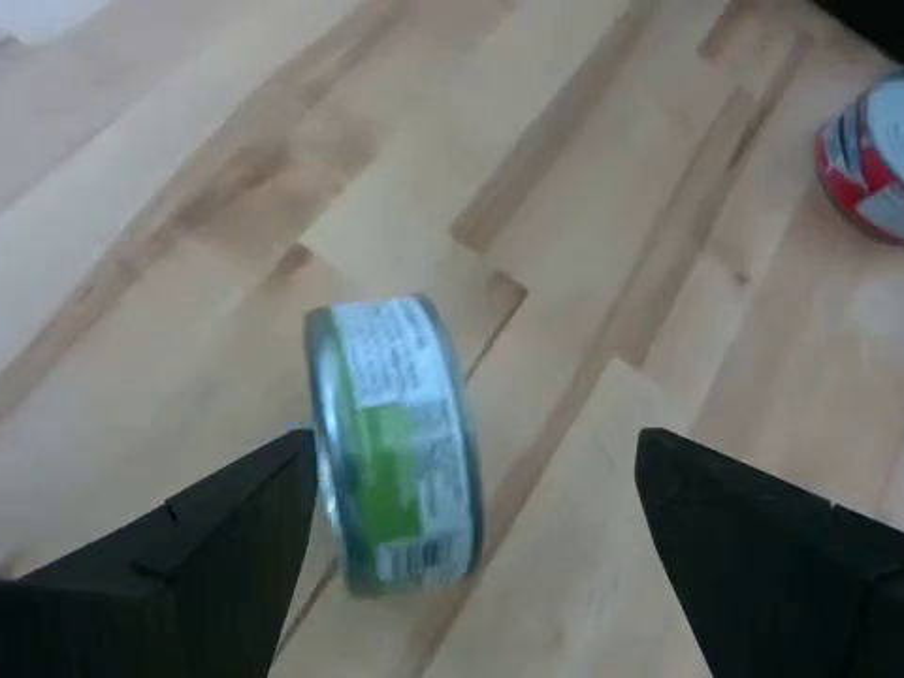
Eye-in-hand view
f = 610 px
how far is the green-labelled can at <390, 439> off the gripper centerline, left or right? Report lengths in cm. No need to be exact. Left: 2 centimetres
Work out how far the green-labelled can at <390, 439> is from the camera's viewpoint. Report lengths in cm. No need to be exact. 14 centimetres
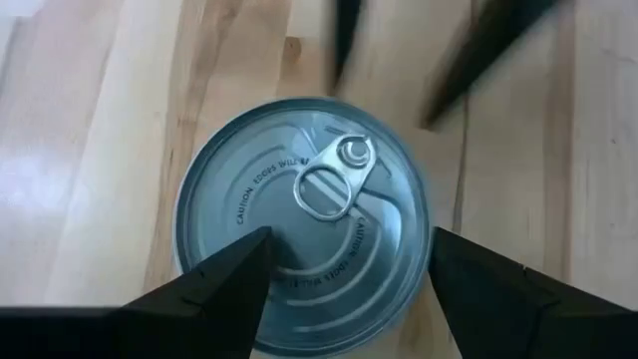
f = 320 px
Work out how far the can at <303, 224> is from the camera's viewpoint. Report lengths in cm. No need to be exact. 10 centimetres
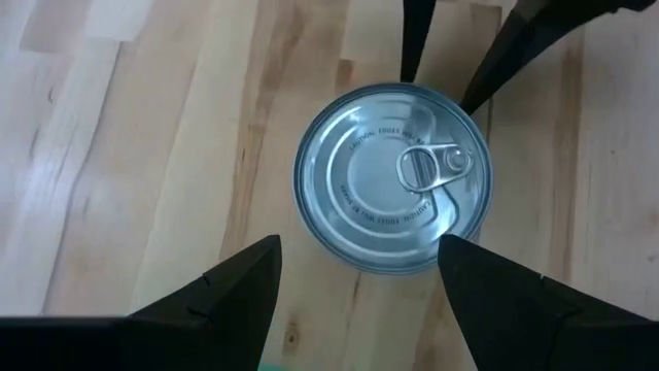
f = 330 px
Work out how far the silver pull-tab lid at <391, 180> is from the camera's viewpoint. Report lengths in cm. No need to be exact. 14 centimetres
